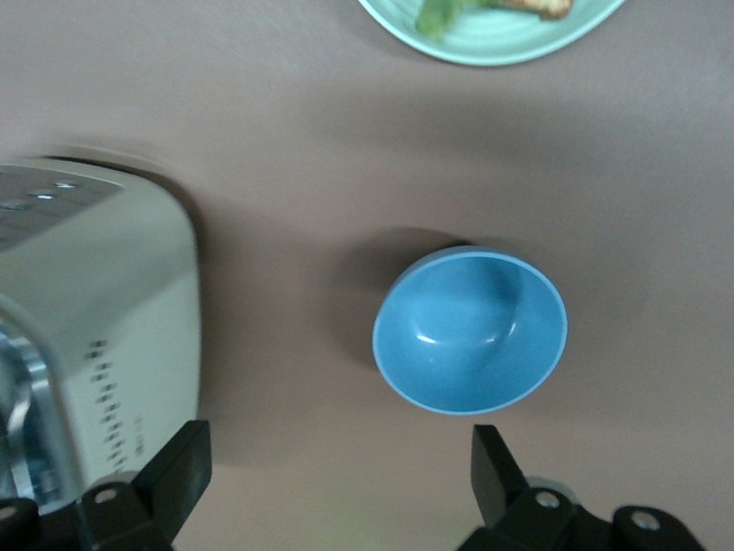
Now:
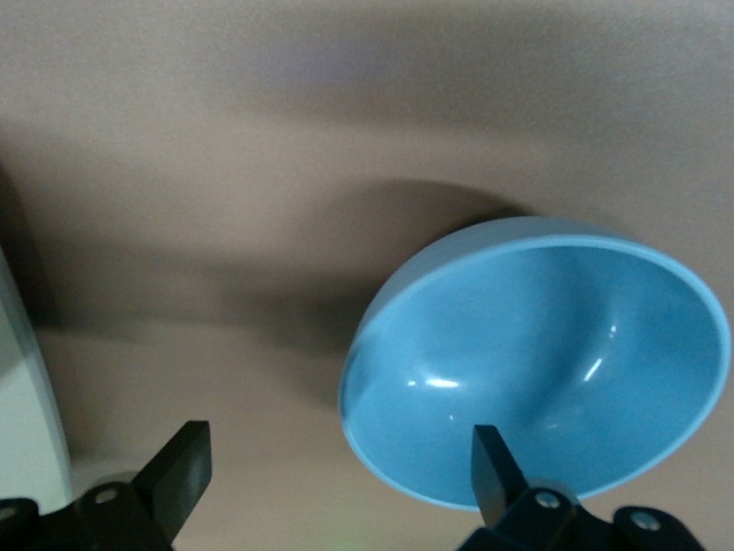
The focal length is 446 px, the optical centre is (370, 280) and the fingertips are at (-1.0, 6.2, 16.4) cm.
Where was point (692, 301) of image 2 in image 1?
[552, 299]
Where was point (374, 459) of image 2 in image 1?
[391, 378]
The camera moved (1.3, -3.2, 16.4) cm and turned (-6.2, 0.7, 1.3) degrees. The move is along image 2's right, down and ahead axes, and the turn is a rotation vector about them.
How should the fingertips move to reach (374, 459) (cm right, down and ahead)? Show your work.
Match in image 1: (391, 378)
Lens distortion: small
With the camera's turn undone = (391, 378) rotated by (6.2, -0.7, -1.3) degrees = (387, 328)
Disparity in y = 328 - 459 = -131 px
Pixels from centre = 328 - 280 = 48 px
Depth = (focal length * move down - pixels from centre * move ahead) / disparity = (446 * (-3.2) - 48 * 16.4) / (-131) = (-1427.2 - 787.2) / (-131) = -2214.4 / (-131) = 16.9 cm
Right of the camera = (x - centre x) * depth / focal length = (374 - 370) * 16.9 / 446 = 0.2 cm
Down from the camera = (y - centre y) * depth / focal length = (459 - 280) * 16.9 / 446 = 6.8 cm
From the fingertips = (right, down, depth) - fingertips = (0.2, 6.8, 16.9) - (-1.0, 6.2, 16.4) = (1.2, 0.6, 0.5) cm
Would the fingertips close on that exact spot? yes
